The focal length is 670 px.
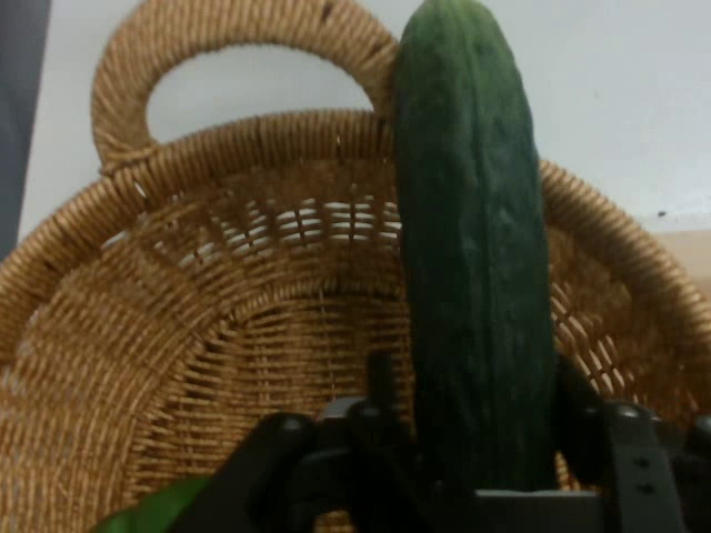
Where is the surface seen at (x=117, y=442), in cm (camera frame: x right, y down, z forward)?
(-9.4, 7.0, 26.6)

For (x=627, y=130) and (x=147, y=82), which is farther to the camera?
(x=627, y=130)

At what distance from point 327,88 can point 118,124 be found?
0.132 m

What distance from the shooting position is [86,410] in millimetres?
259

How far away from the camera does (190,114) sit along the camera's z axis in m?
0.326

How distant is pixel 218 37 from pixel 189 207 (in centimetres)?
7.4

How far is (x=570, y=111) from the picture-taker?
30.1 cm

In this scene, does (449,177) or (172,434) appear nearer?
(449,177)

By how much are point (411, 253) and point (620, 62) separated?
203 mm

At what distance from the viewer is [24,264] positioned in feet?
0.737

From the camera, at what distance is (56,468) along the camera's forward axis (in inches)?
9.94

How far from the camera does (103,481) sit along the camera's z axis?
0.865ft

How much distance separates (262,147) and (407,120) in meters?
0.083

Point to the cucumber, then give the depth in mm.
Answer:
(472, 279), 145 mm

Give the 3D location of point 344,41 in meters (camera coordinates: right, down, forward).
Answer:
(-0.003, -0.063, 0.188)

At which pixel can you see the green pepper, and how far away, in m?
(157, 514), 0.205 m

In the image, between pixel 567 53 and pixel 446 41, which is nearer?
pixel 446 41

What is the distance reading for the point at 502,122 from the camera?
148 millimetres

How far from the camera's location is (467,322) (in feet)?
0.478
